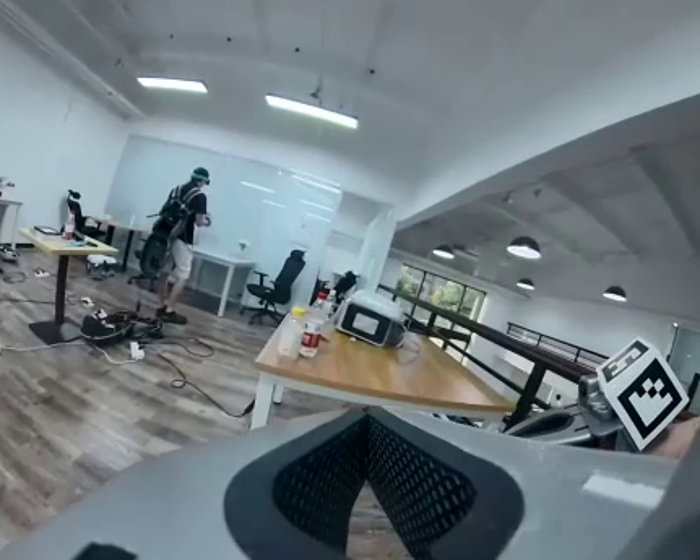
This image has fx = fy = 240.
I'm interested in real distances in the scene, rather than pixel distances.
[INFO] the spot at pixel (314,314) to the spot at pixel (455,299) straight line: 22.0ft
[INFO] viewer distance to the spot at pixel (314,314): 2.8ft
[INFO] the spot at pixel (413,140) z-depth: 12.8ft
